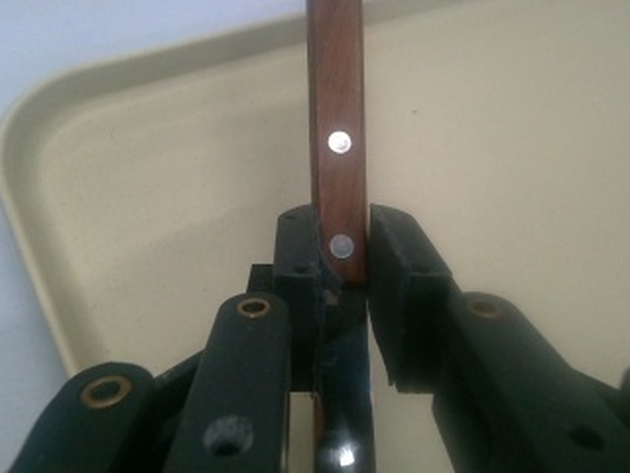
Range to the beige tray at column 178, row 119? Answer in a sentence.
Along the camera's viewing axis, the beige tray at column 178, row 119 is 14.7 centimetres out.
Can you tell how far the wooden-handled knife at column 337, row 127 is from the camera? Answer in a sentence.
From the viewpoint of this photo, the wooden-handled knife at column 337, row 127 is 9.8 centimetres away.
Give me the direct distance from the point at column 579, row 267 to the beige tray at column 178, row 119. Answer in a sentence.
distance from the point at column 579, row 267 to the beige tray at column 178, row 119 is roughly 16.1 centimetres
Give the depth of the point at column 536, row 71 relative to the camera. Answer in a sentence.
The point at column 536, row 71 sits 20.9 centimetres from the camera.
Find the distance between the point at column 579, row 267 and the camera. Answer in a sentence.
The z-distance from the camera to the point at column 579, row 267 is 16.9 centimetres.
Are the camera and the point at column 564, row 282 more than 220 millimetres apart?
no
